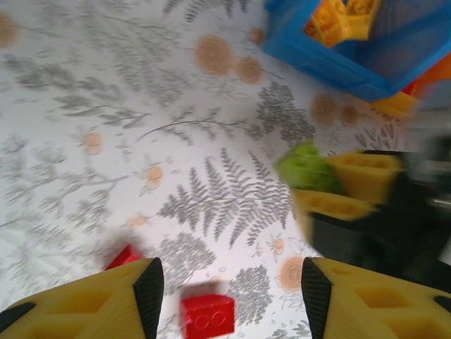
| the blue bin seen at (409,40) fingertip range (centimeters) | 31 |
